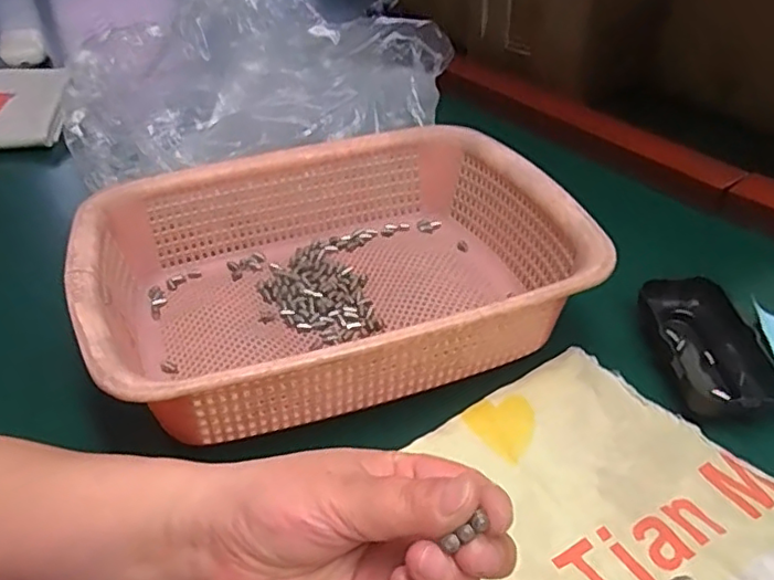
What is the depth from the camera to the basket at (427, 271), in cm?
40.2
